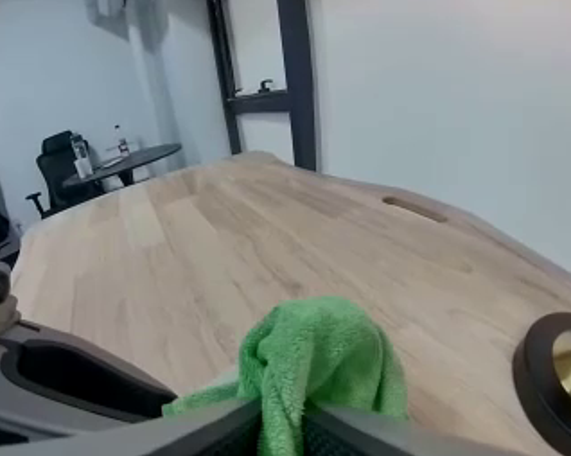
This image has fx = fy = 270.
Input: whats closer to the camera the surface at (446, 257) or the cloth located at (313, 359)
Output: The cloth located at (313, 359).
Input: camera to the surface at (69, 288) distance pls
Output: 12.9 inches.
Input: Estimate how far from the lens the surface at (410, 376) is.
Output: 6.7 inches.
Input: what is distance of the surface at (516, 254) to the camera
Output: 11.0 inches.
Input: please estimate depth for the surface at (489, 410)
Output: 5.3 inches.
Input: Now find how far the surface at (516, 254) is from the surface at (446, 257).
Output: 3.9 inches.
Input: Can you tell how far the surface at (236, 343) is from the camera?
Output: 8.6 inches.
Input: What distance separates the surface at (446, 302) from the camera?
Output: 9.0 inches.
